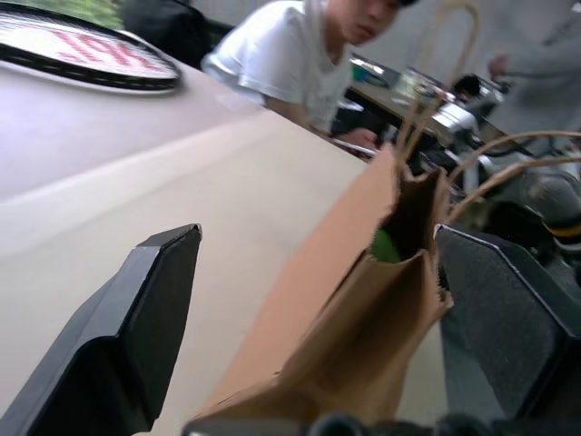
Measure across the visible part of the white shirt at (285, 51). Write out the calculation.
Real span ≈ 37.6 cm
Opposite edges: (234, 29), (350, 80)
Apparent span = √((350 − 234)² + (80 − 29)²) = 127 px
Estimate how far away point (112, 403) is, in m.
0.064
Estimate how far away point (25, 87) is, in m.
0.421
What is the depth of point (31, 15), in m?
0.577
